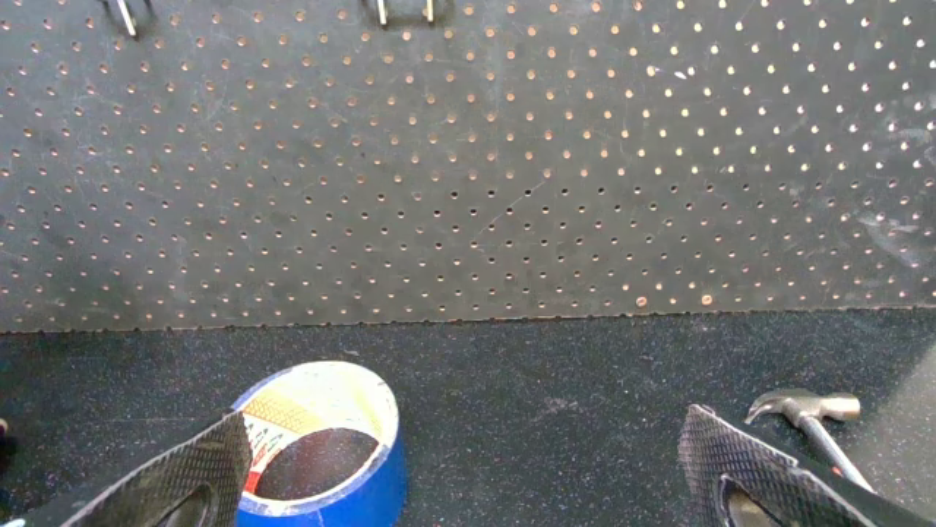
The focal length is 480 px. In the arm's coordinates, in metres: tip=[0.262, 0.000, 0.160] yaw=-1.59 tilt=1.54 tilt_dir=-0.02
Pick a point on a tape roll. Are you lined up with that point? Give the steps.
Tape roll: pixel (316, 448)
Spot straight below the gripper: below the picture
Gap right in the picture ≈ -0.094 m
Gap up in the picture ≈ 0.118 m
Picture right, in the arm's axes = (cos(yaw), sin(yaw)) = (cos(-1.59), sin(-1.59)) = (-0.019, -1.000)
Picture up, in the arm's axes = (-sin(yaw), cos(yaw)) = (1.000, -0.019)
Move = gap right × picture right + gap up × picture up = -0.094 × (-0.019, -1.000) + 0.118 × (1.000, -0.019) = (0.120, 0.092) m
New position = tip + move = (0.262, 0.000) + (0.120, 0.092) = (0.382, 0.092) m
Length of the move = √(0.120² + 0.092²) = 0.151 m
Lined up (within 0.02 m)? 0.151 ≥ 0.02, so no
